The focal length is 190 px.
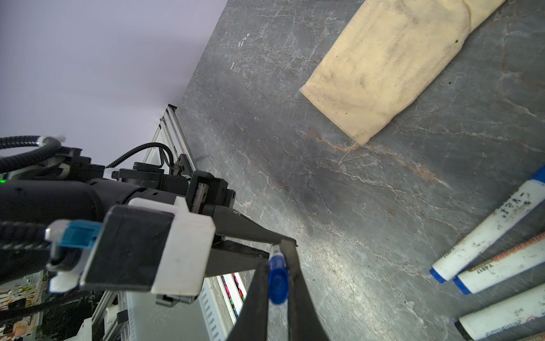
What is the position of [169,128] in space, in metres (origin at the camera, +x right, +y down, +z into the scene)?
(-0.331, -0.103, 0.595)

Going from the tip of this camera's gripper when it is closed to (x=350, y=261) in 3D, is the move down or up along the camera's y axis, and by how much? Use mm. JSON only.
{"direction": "down", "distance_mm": 55}

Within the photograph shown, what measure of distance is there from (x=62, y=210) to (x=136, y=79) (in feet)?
1.790

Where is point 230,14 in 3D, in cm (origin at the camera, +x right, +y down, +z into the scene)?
(-11.5, -34.9, 47.7)

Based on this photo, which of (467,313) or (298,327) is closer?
(298,327)

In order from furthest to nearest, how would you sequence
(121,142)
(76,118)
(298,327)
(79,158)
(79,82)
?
(121,142) → (76,118) → (79,82) → (79,158) → (298,327)

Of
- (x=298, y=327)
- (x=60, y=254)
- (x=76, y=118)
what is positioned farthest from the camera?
(x=76, y=118)

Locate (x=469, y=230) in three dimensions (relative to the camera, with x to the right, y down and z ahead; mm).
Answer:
(172, 55, 170)

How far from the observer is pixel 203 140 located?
0.467m

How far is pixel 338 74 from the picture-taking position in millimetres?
263

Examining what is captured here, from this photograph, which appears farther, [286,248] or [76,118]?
[76,118]

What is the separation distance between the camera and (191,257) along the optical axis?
88 millimetres

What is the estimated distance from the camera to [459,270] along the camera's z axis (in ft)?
0.535

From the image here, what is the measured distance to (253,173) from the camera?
1.128 ft

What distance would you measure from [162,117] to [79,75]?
0.672 ft

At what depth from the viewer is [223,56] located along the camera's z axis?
1.532 ft

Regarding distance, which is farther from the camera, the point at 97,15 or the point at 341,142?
the point at 97,15

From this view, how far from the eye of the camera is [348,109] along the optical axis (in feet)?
0.806

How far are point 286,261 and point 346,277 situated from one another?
0.570 ft

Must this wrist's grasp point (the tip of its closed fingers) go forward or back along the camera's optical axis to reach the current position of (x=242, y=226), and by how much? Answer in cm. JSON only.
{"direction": "forward", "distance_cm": 7.0}

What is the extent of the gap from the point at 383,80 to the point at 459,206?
0.144m

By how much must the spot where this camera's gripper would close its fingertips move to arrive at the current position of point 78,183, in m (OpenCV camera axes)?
(-0.151, -0.036, 0.053)

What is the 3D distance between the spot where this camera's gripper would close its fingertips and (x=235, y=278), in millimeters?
288

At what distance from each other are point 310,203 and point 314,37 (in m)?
0.244

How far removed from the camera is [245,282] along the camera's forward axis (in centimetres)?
31.9

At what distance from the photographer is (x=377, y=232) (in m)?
0.211

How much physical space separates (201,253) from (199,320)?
39.4 centimetres
